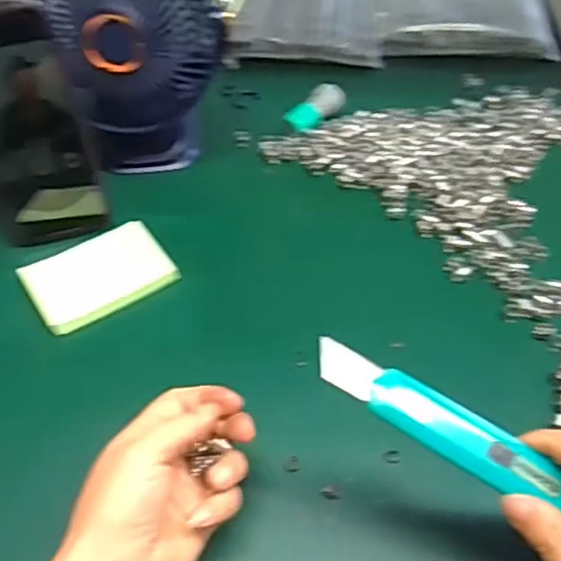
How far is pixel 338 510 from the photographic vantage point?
1.192 feet

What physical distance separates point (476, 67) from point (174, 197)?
1.136 ft

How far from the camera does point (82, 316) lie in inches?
18.15

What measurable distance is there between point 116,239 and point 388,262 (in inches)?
8.29

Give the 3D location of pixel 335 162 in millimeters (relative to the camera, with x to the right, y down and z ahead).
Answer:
(48, -101, 579)

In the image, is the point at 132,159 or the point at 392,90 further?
the point at 392,90

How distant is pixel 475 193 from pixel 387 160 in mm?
86

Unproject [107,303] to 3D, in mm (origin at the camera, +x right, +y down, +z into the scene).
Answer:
(-125, 18, 468)

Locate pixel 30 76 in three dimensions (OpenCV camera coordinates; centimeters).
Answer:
(-16.8, -13.5, 45.8)

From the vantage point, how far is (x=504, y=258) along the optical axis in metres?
0.488

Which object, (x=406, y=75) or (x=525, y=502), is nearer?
(x=525, y=502)

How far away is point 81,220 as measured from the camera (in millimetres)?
529

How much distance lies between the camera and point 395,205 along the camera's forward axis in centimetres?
54.1

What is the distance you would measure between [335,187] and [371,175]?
33 millimetres

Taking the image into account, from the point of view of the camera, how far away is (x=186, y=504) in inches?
12.73

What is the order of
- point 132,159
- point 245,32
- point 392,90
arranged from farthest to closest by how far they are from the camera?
1. point 245,32
2. point 392,90
3. point 132,159

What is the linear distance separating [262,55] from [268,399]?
42.1cm

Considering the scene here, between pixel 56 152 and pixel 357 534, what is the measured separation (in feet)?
1.139

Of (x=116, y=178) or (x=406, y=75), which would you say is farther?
(x=406, y=75)

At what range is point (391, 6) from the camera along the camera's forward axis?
2.501 ft

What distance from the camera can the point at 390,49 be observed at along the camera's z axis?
70.7cm

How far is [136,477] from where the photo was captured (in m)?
0.287

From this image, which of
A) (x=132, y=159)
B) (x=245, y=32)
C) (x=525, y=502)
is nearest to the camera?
(x=525, y=502)
